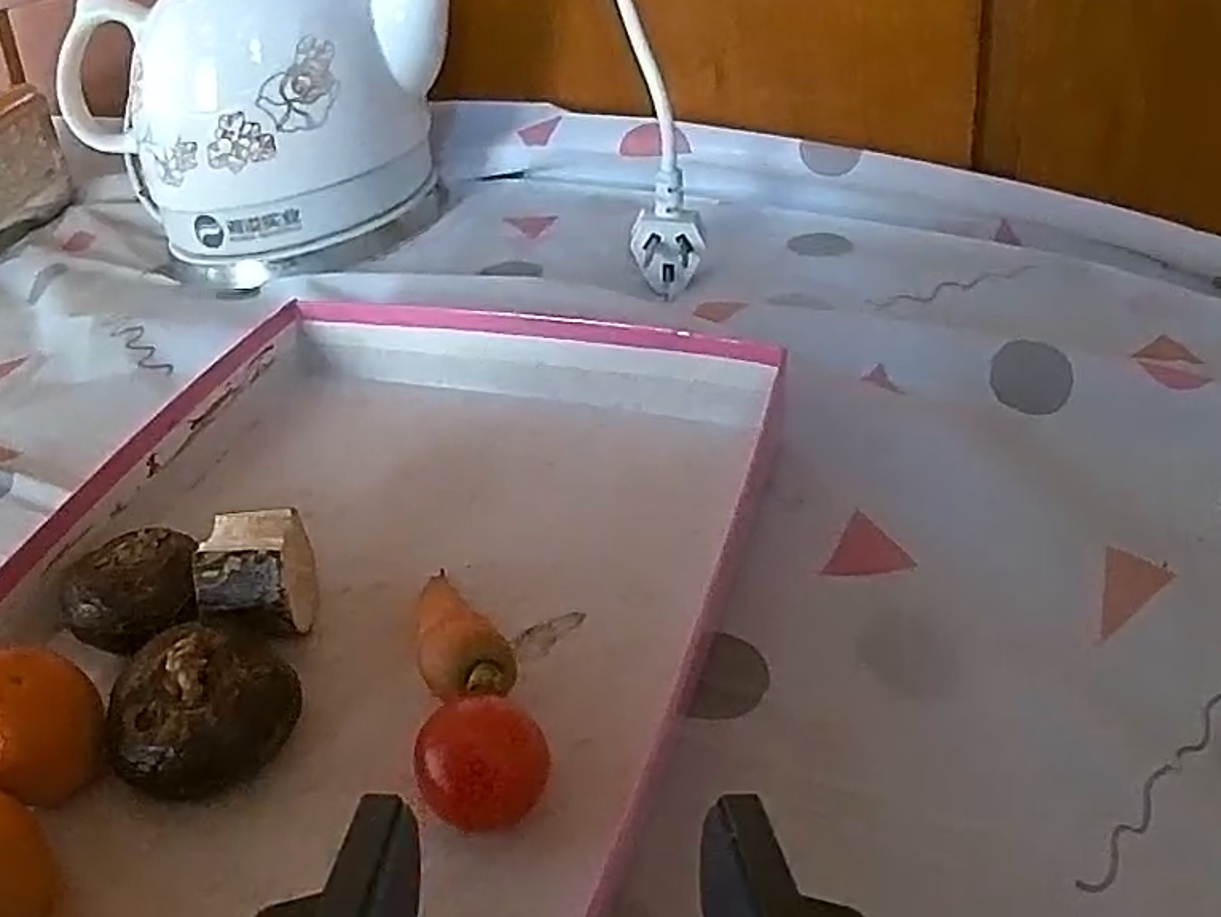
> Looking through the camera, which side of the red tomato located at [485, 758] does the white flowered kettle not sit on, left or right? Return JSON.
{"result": "right"}
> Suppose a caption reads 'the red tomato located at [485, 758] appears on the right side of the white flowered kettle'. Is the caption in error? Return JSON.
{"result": "no"}
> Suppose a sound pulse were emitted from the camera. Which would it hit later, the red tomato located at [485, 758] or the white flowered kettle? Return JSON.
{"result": "the white flowered kettle"}
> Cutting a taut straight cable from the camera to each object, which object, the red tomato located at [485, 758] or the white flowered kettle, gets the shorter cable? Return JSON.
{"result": "the red tomato"}
